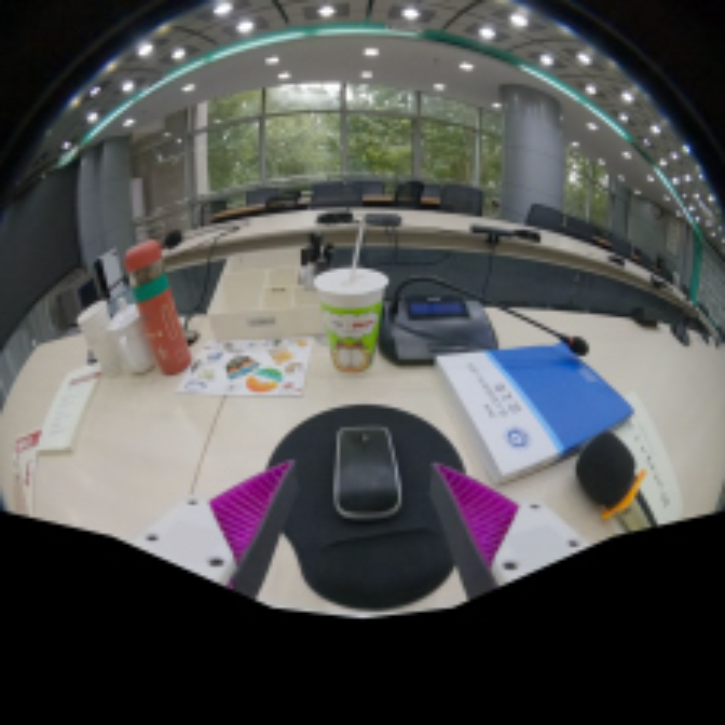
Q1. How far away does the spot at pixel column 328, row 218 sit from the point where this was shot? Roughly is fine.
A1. It's about 137 cm away.

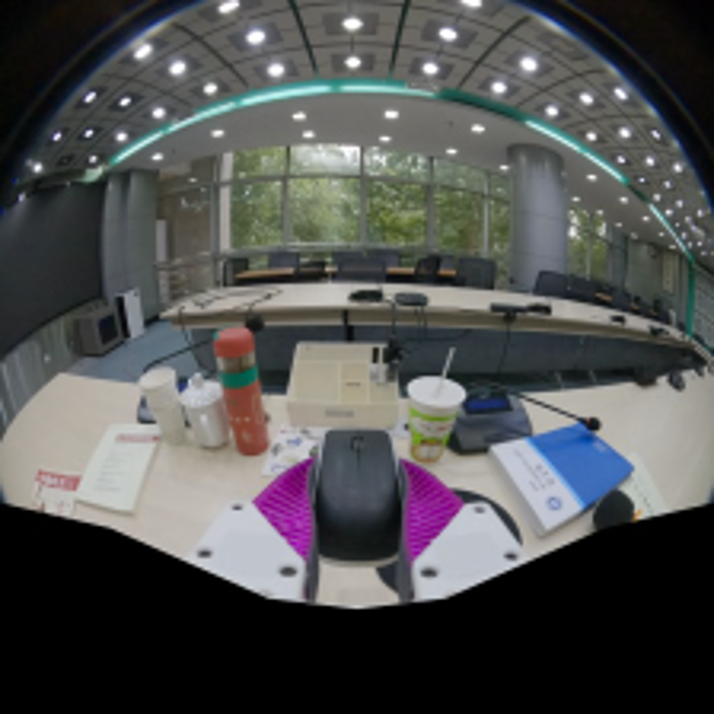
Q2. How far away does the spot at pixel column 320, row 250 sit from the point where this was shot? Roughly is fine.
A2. It's about 478 cm away.

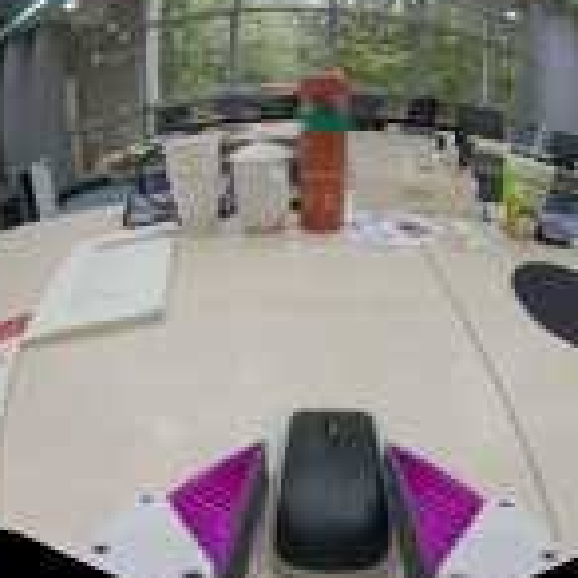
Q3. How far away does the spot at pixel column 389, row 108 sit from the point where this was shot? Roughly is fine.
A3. It's about 459 cm away.

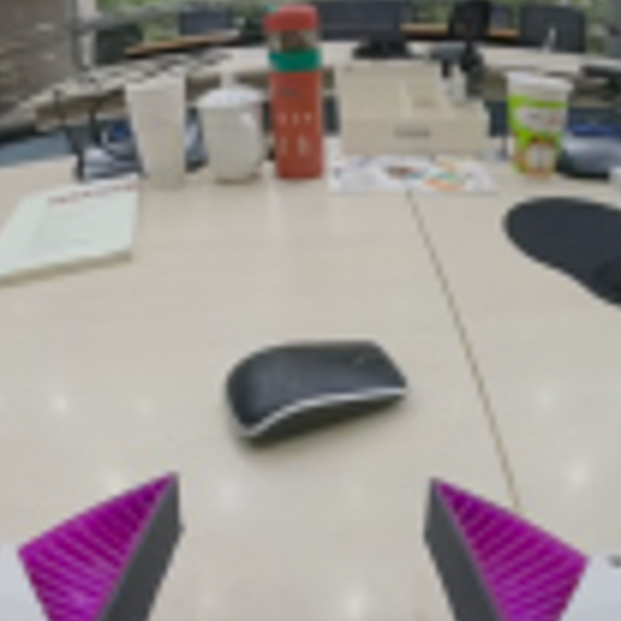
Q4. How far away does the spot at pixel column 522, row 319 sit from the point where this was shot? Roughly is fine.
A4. It's about 38 cm away.

